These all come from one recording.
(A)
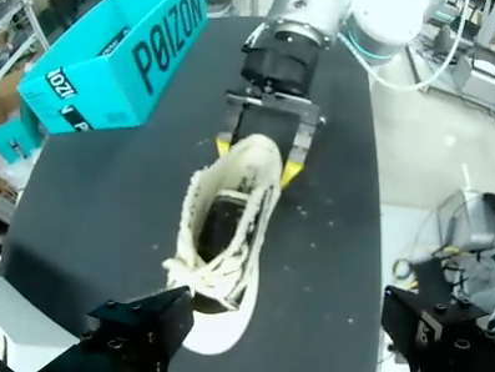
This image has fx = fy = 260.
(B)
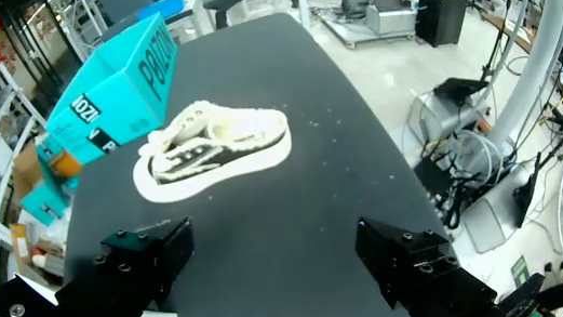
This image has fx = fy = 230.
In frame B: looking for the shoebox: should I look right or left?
left
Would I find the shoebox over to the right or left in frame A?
left
